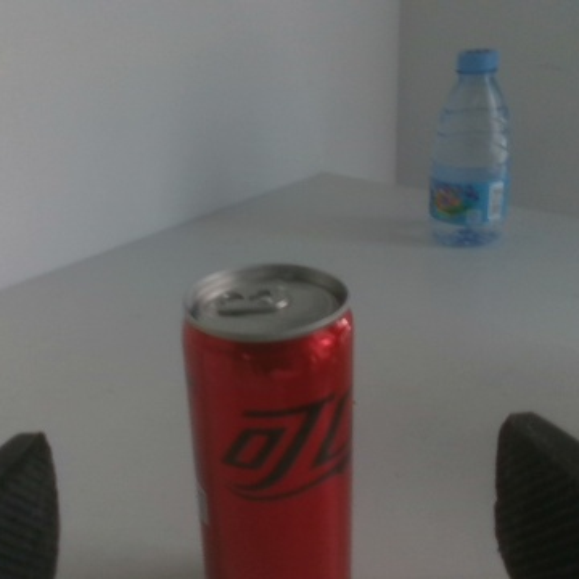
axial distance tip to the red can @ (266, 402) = 79 mm
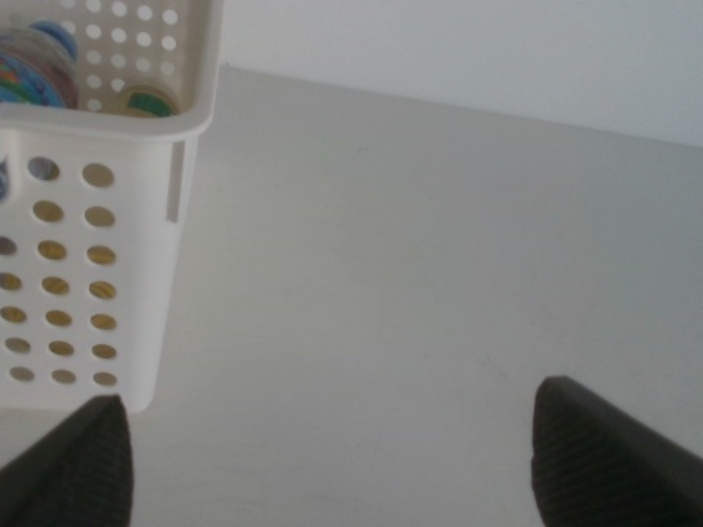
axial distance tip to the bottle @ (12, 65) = 200 mm
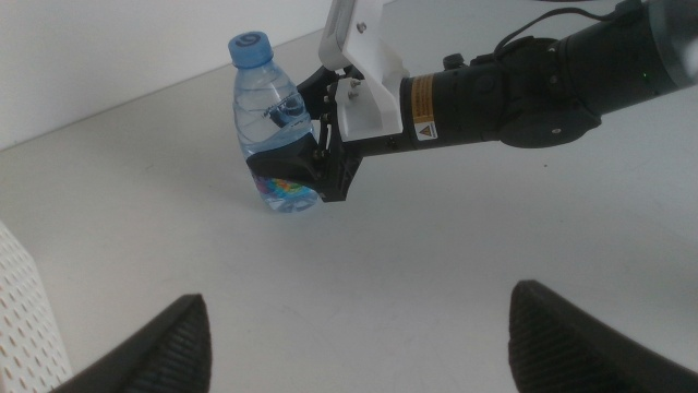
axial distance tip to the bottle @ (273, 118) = 291 mm
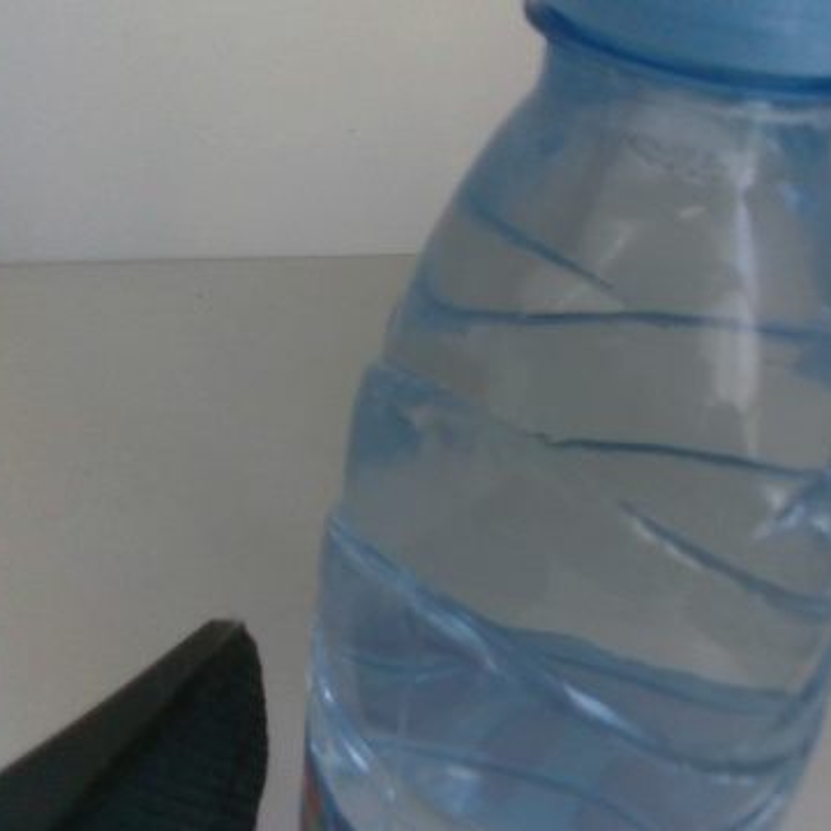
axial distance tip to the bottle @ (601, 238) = 291 mm
